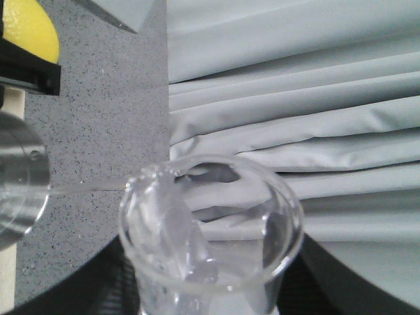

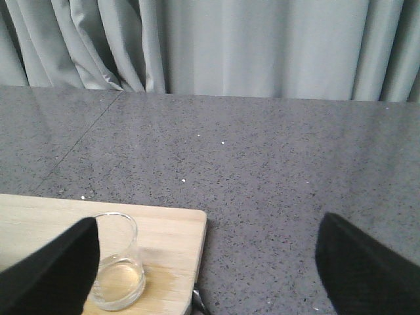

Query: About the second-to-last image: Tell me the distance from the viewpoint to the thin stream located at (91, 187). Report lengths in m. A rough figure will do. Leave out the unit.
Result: 0.38
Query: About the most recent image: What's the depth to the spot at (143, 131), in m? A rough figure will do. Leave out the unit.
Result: 0.51
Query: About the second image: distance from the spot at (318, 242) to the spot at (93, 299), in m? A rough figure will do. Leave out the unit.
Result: 0.21
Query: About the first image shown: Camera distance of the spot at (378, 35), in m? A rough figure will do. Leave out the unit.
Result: 0.52
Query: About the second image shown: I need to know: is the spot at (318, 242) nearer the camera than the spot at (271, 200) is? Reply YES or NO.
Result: YES
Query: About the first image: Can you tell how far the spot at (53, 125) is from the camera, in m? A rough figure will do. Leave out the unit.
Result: 0.33
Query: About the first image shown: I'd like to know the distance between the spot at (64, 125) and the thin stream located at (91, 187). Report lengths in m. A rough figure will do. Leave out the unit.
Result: 0.08
